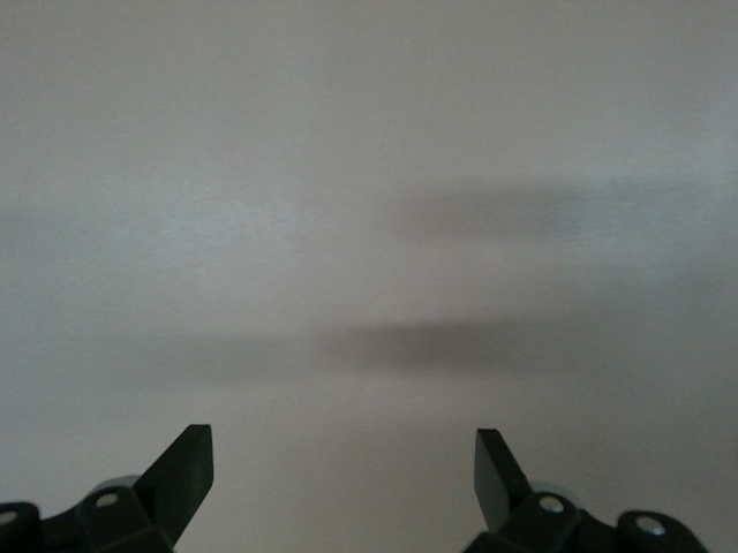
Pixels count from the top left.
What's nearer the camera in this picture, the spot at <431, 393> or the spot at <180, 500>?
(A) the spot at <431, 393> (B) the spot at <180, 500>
(B)
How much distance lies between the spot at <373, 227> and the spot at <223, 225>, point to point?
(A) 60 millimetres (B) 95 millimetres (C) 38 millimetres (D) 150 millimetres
(B)
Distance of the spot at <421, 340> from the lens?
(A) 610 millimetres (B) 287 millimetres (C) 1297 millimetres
(B)
